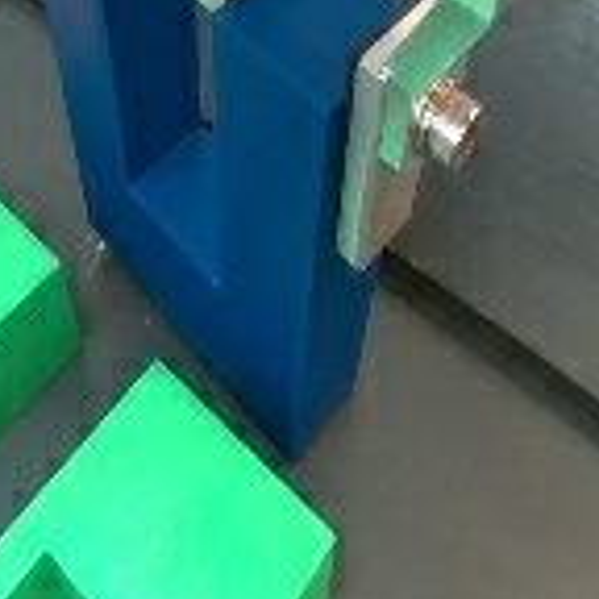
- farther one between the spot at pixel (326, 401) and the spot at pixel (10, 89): The spot at pixel (10, 89)
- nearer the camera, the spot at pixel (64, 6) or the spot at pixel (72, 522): The spot at pixel (72, 522)
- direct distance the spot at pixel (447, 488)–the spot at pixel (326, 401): 40 mm
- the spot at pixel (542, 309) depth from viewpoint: 204 mm
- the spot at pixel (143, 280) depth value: 218 mm
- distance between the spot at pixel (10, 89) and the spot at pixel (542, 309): 225 mm
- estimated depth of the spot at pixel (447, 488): 192 mm
